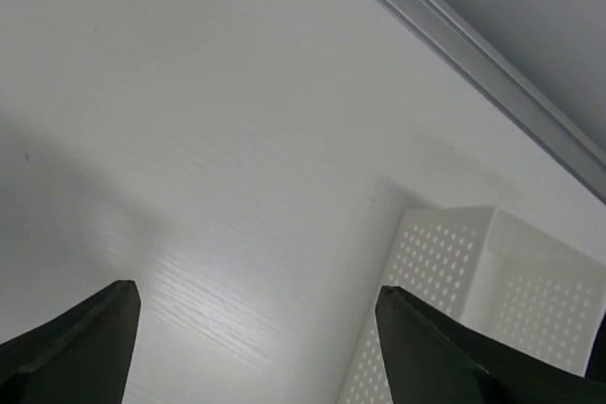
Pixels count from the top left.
end effector lateral offset to the perforated white bin at (452, 248) - 135 mm right.
